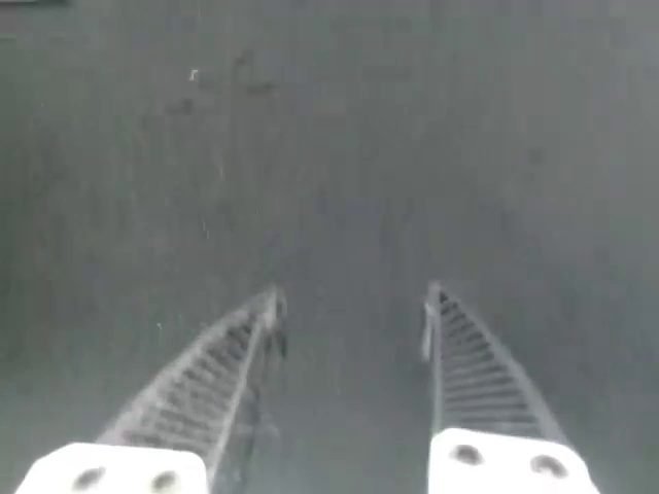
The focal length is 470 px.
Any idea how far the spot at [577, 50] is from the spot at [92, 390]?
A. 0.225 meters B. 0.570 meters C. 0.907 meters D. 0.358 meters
D
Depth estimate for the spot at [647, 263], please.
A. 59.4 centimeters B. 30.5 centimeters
B
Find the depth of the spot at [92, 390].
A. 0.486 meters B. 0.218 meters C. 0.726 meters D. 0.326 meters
B
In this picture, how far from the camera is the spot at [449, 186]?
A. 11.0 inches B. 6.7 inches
A
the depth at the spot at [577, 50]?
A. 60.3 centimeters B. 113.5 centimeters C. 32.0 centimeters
C
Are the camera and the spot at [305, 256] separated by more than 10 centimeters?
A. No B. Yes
B
